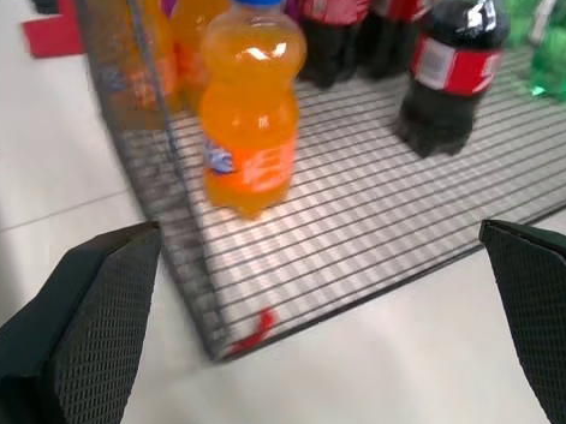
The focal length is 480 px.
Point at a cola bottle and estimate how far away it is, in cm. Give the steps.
Position in the image: (465, 28)
Edge pixels: (418, 38), (500, 59)
Span in pixels = sqrt((500 - 418)^2 + (59 - 38)^2) = 85 px
True span: about 5.7 cm
Distance from the camera = focal length * true span / span in pixels = 480 * 5.7 / 85 = 32.2 cm
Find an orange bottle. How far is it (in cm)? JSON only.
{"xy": [254, 48], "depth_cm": 24.1}
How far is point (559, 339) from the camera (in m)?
0.076
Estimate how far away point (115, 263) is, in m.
0.079
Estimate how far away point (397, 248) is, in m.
0.308
